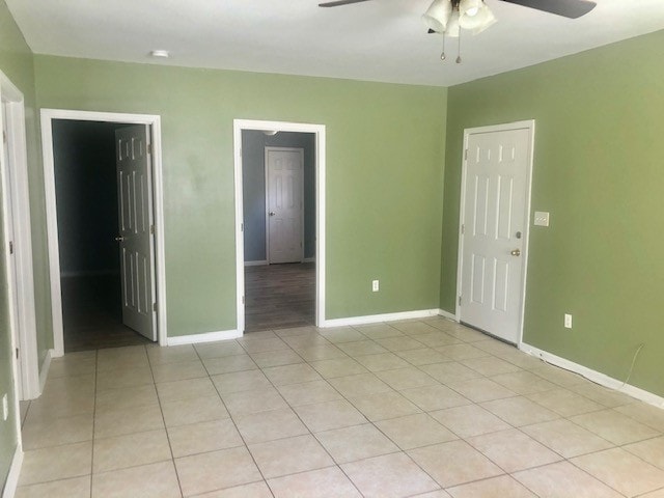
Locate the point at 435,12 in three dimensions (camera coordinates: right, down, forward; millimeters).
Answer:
(463, -1058, 2275)

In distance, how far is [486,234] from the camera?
15.7 feet

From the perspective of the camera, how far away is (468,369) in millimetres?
3959

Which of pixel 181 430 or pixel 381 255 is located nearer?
pixel 181 430

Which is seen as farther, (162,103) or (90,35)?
(162,103)

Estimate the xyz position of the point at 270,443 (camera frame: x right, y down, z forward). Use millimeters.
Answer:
(-343, 1080, 2818)

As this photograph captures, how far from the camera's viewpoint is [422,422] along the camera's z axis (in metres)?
3.08

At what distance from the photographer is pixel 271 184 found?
28.3 feet

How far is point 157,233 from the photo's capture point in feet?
14.3

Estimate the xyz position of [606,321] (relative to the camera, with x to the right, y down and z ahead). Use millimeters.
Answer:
(1981, 521, 3664)

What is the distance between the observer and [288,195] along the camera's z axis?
8.79 m

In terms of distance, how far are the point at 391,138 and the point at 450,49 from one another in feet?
4.77

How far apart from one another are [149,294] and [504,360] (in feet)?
10.2

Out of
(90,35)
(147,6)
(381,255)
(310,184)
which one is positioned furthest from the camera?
(310,184)

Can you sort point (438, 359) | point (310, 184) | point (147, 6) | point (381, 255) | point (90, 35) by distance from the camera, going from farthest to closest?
point (310, 184) > point (381, 255) > point (438, 359) > point (90, 35) > point (147, 6)

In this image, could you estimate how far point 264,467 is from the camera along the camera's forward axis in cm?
258

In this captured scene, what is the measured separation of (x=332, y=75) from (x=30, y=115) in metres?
2.50

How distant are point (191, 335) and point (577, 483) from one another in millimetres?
3266

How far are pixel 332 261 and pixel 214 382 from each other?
182 cm

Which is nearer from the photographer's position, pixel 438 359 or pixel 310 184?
pixel 438 359

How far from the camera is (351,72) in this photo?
14.9 feet

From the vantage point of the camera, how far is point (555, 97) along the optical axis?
157 inches

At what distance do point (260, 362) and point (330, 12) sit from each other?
2615 mm
